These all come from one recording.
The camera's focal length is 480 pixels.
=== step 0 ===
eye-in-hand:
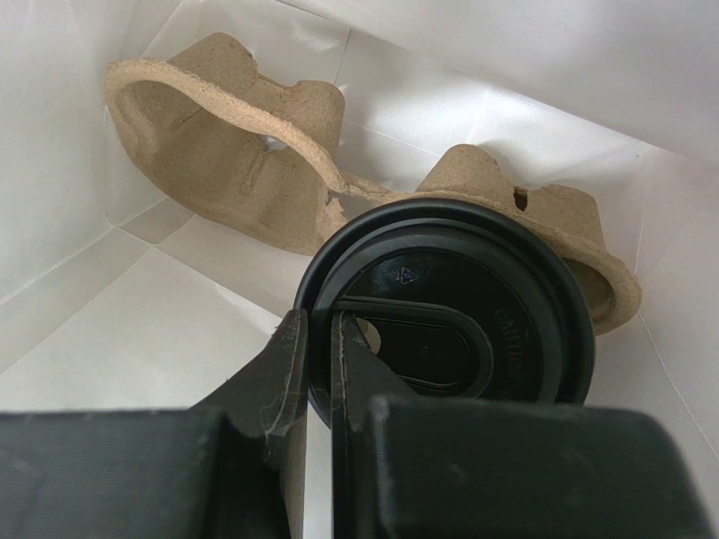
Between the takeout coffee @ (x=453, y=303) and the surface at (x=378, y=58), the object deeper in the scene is the surface at (x=378, y=58).
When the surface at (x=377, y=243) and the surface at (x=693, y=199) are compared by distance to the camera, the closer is the surface at (x=377, y=243).
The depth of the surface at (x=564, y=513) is 1.2 inches.
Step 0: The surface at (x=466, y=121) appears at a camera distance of 8.7 inches.
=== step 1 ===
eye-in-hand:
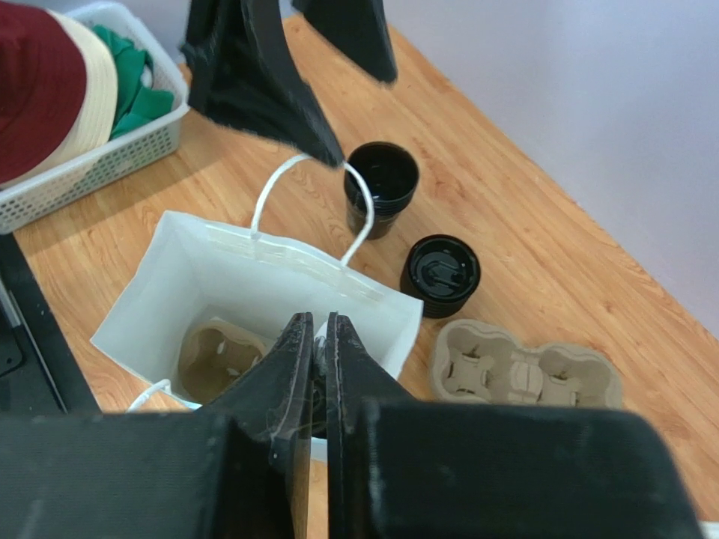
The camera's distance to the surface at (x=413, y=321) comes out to 13.9 inches.
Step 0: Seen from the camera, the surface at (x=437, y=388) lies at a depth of 6.1 inches.
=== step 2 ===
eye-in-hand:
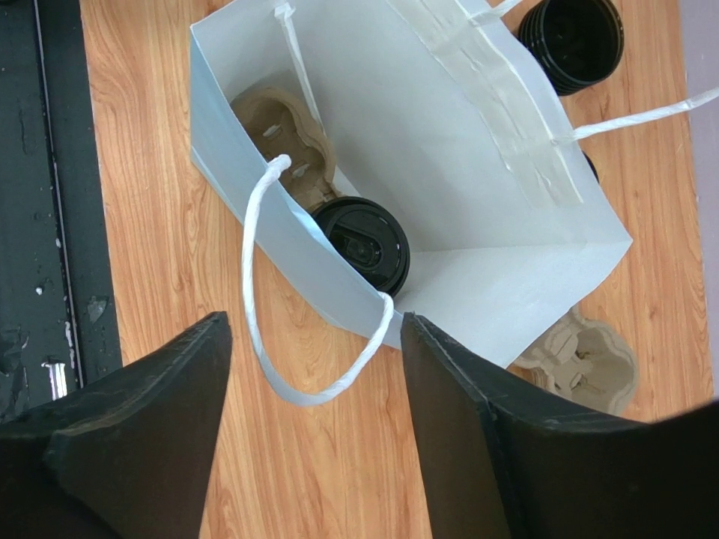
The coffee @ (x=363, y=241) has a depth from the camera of 14.9 inches.
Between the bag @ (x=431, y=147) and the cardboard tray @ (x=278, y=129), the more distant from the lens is the cardboard tray.
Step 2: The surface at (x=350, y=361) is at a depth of 19.4 inches.
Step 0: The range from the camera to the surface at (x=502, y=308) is 5.8 inches.
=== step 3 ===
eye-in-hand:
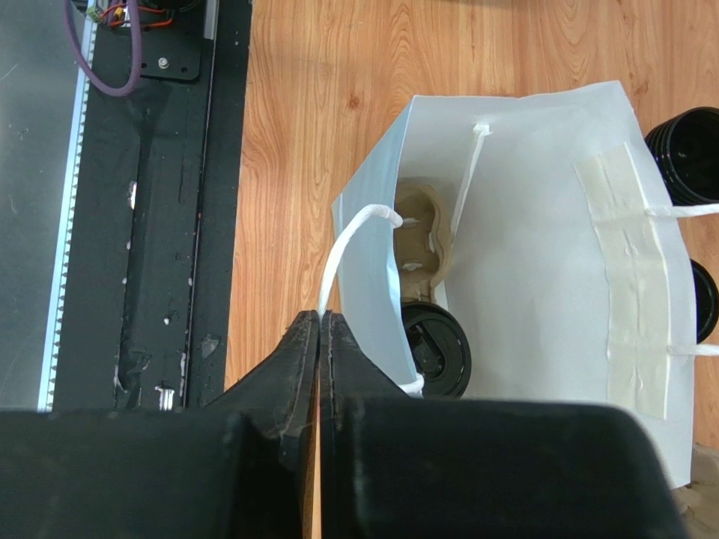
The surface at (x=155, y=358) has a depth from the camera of 17.6 inches.
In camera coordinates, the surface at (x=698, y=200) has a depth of 17.7 inches.
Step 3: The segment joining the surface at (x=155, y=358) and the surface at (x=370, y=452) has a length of 18.2 inches.
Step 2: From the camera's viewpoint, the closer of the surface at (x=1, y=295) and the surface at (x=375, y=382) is the surface at (x=1, y=295).
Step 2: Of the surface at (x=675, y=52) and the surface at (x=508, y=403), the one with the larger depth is the surface at (x=675, y=52).
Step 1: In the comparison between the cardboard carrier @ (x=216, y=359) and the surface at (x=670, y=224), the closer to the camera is the cardboard carrier @ (x=216, y=359).
